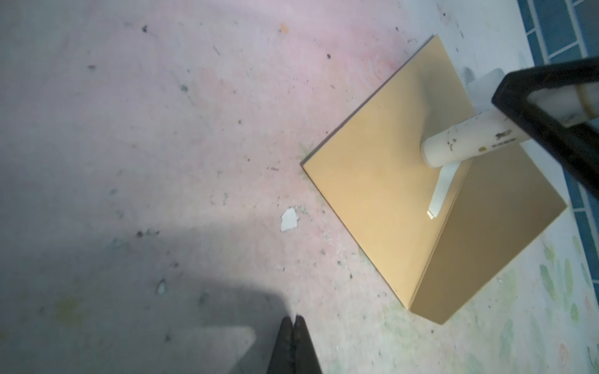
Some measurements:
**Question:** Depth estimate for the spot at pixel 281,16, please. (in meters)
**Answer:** 0.126 m

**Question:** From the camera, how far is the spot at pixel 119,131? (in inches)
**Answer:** 3.2 in

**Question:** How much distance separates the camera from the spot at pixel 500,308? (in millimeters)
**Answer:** 195 mm

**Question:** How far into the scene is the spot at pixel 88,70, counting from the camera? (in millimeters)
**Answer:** 80 mm

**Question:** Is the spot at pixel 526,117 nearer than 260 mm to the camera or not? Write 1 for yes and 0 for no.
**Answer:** 1

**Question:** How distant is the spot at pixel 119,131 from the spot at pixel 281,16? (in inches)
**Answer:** 4.3 in

